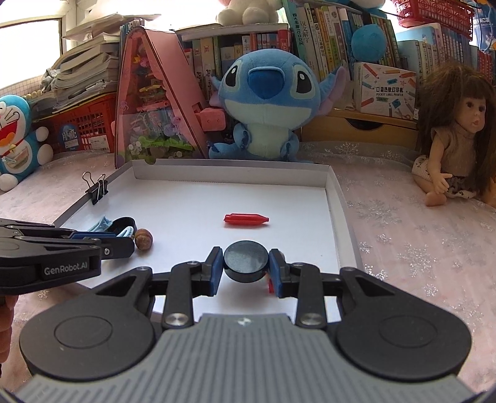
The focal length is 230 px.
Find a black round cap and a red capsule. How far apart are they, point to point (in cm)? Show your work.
Black round cap: pixel (246, 260), depth ~ 13.2 cm
Red capsule: pixel (246, 219), depth ~ 23.4 cm
Offset in the image plane ~ 1.5 cm
Depth offset = 23.4 - 13.2 = 10.2 cm
Distance = sqrt(offset in the image plane**2 + depth offset**2) = sqrt(1.5**2 + 10.2**2) = 10.3 cm
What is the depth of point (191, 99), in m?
0.341
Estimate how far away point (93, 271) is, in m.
0.116
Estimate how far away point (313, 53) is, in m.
0.376
